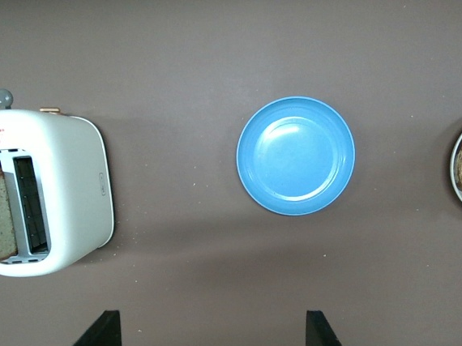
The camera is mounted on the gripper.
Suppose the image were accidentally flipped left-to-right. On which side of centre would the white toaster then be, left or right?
Right

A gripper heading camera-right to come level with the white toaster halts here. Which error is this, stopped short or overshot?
Overshot

